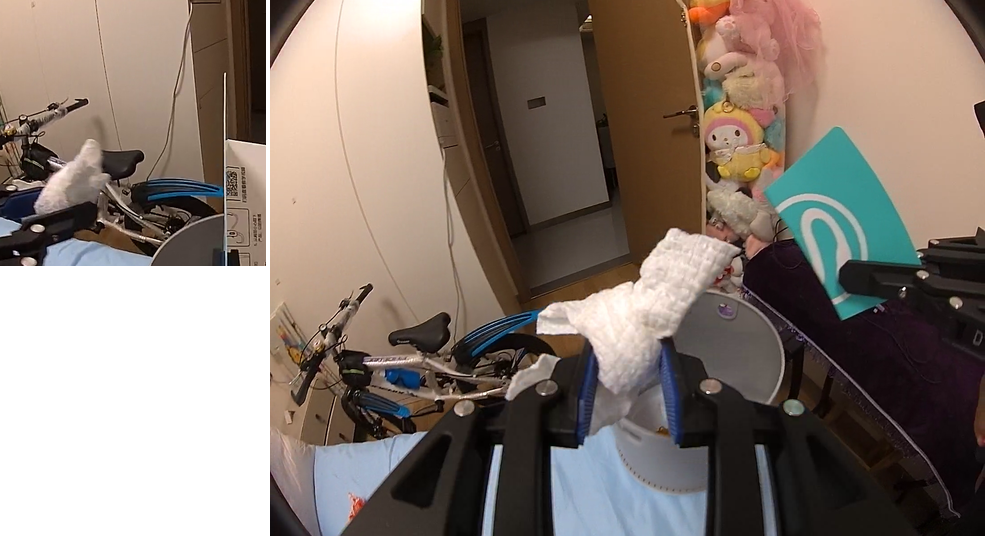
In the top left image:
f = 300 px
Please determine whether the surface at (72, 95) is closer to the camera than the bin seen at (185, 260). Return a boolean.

false

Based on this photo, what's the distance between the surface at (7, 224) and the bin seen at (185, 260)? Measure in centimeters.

approx. 84.9 cm

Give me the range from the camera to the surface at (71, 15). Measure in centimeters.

approx. 128.2 cm

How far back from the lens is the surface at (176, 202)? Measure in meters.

approx. 1.070 m

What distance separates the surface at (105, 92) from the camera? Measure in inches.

approx. 53.2 in

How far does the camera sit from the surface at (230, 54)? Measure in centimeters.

approx. 154.9 cm

